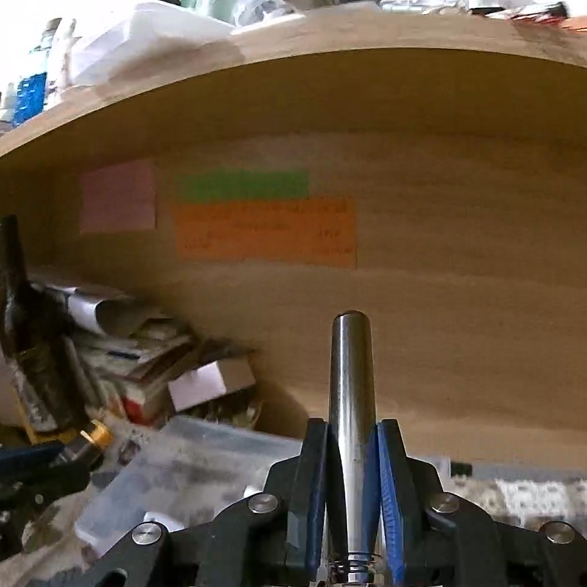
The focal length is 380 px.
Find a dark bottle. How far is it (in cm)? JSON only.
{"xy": [28, 325], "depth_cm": 26.4}
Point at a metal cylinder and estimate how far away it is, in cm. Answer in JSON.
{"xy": [352, 485], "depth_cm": 10.1}
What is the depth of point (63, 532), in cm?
24.9
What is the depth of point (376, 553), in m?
0.089
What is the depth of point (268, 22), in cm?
10.1
